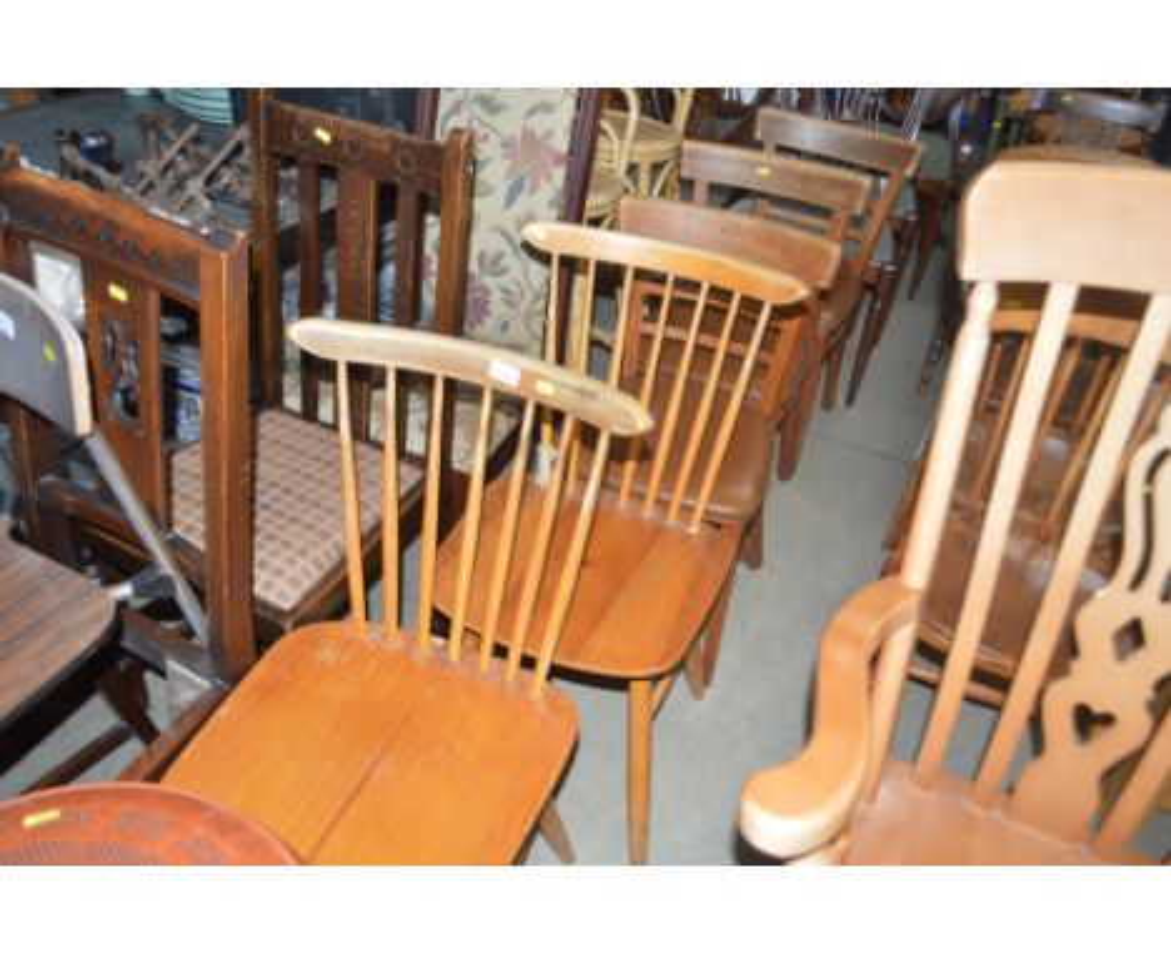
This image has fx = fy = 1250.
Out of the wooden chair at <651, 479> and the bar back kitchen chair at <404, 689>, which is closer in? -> Should be the bar back kitchen chair.
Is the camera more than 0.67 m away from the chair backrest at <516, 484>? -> yes
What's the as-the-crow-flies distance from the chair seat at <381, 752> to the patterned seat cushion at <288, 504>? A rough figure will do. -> Straight line: 0.4 m.
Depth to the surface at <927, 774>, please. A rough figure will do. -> Estimated at 1.3 m.
